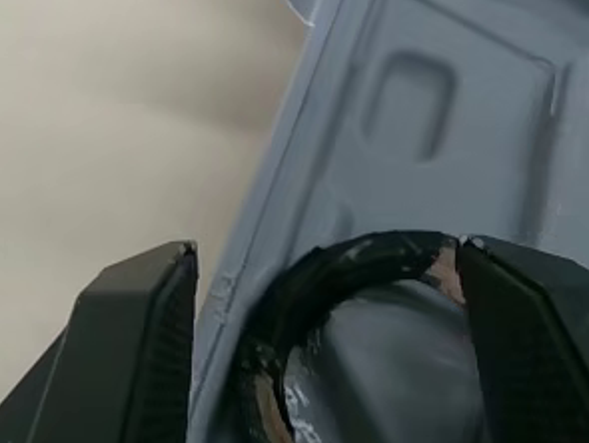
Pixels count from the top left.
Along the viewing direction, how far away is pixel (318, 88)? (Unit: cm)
13.9
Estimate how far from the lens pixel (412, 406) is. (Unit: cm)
12.1
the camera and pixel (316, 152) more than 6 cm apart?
yep
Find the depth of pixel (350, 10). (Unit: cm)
14.6
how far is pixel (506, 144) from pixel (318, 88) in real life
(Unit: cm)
3.7
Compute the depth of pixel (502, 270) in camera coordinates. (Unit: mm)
87
